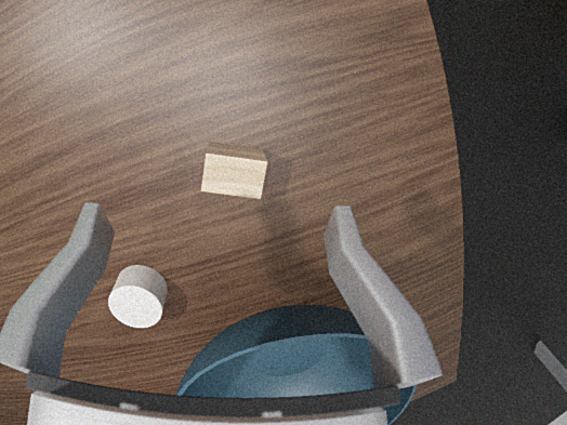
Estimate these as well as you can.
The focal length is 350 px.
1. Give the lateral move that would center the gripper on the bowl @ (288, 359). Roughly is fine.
5 centimeters right
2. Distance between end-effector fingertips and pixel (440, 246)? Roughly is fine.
About 25 centimeters
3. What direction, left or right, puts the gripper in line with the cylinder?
Left
